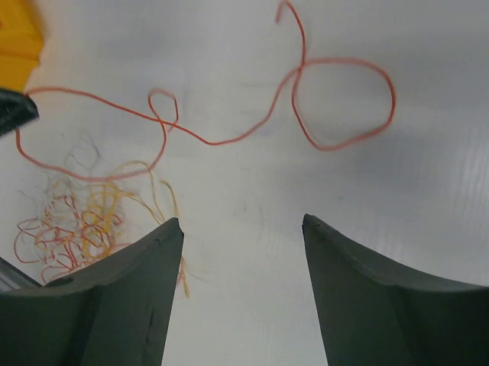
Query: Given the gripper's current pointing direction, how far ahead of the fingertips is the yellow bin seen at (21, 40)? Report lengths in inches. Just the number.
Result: 11.9
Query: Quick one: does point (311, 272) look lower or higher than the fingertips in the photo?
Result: lower
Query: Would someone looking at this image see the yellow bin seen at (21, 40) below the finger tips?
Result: no
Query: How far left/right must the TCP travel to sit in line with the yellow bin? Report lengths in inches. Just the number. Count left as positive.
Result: 11.1
